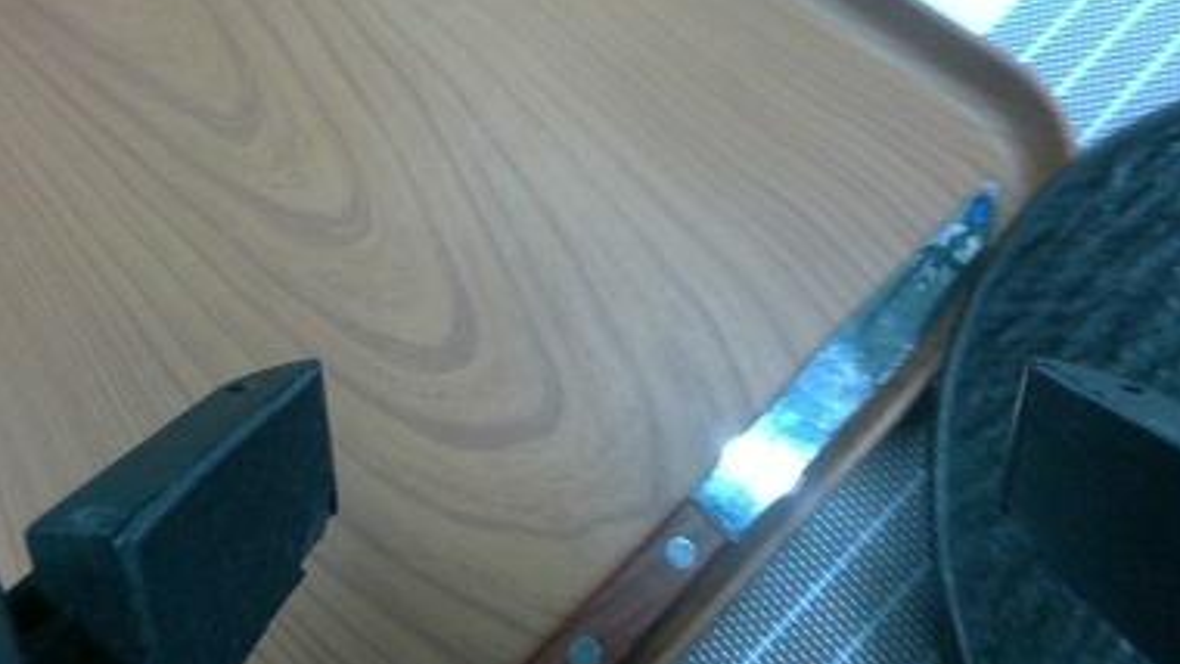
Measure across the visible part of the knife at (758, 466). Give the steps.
Physical size ~ 1.5 cm
Edge pixels: (734, 443), (787, 494)
Size in the image = sqrt((787 - 734)**2 + (494 - 443)**2) = 74 px
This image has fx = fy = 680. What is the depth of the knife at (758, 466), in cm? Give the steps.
Distance = focal length * physical size / size in the image = 680 * 1.5 / 74 = 13.8 cm
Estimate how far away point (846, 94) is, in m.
0.177
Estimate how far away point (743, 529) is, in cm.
13.9
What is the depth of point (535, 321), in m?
0.163
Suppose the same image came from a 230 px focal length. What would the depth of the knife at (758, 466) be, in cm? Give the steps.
Distance = focal length * physical size / size in the image = 230 * 1.5 / 74 = 4.7 cm
